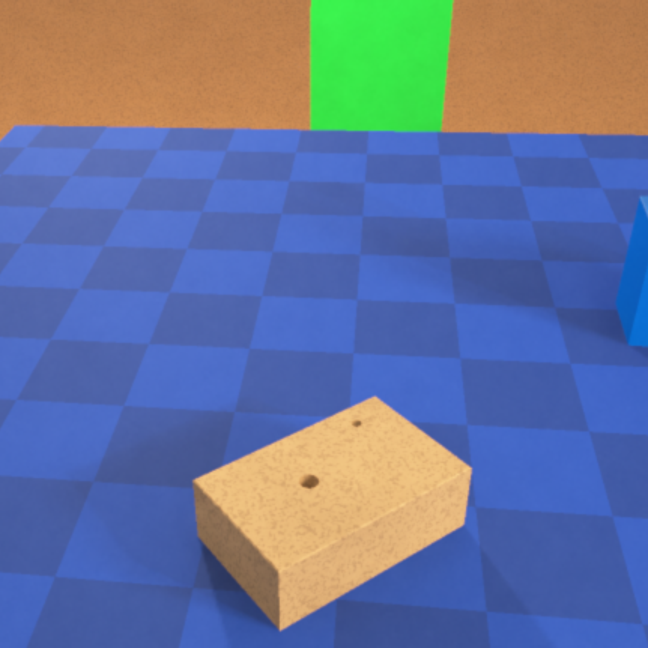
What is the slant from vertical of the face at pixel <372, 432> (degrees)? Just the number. 90
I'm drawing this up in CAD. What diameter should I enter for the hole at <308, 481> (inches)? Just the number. 0.3
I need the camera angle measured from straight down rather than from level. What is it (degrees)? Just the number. 58
